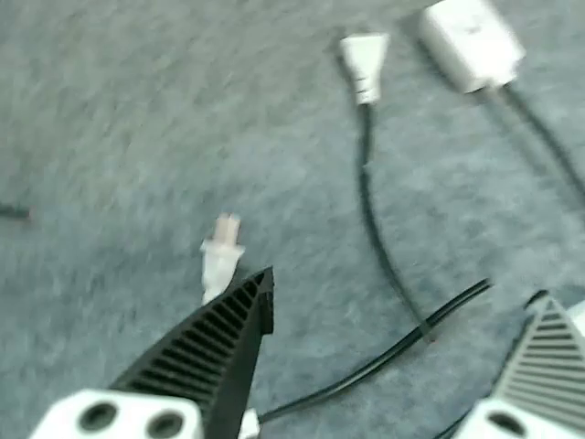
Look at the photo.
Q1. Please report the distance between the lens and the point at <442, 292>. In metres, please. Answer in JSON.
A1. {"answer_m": 0.203}

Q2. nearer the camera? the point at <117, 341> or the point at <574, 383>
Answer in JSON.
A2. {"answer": "point at <574, 383>"}

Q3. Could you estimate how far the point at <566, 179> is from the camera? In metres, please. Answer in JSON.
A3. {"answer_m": 0.210}

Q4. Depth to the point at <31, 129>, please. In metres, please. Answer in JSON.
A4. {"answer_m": 0.245}

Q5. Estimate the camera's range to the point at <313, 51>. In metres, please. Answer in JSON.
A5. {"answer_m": 0.241}

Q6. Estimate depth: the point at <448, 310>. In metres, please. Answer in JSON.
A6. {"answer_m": 0.192}

